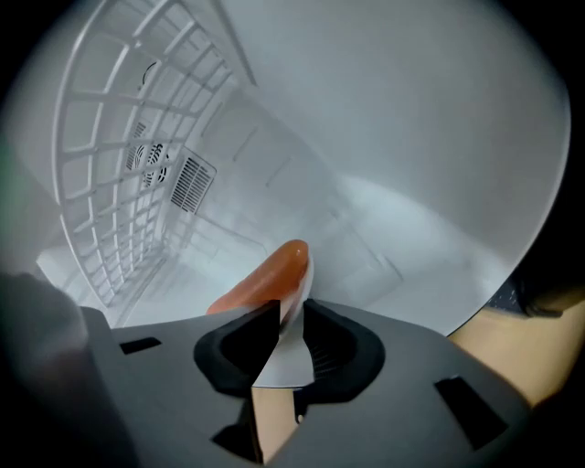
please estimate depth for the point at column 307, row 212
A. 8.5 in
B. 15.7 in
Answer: A.
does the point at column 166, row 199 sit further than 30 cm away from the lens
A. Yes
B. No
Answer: B.
